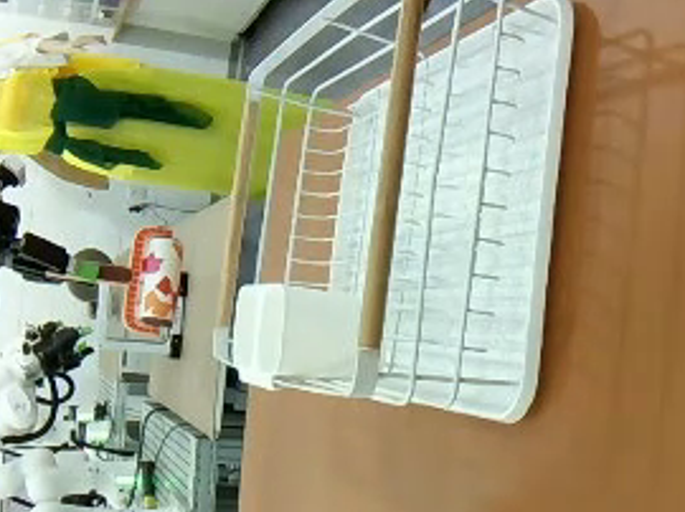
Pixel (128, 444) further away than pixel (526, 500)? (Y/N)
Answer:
Y.
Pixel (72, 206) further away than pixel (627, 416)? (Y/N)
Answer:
Y.
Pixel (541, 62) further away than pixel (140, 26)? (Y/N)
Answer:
N.
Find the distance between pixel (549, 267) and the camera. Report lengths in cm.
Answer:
63.9 cm.
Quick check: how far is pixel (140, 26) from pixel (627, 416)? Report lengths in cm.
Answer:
452.4 cm.
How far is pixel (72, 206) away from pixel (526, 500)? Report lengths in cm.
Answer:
385.1 cm.
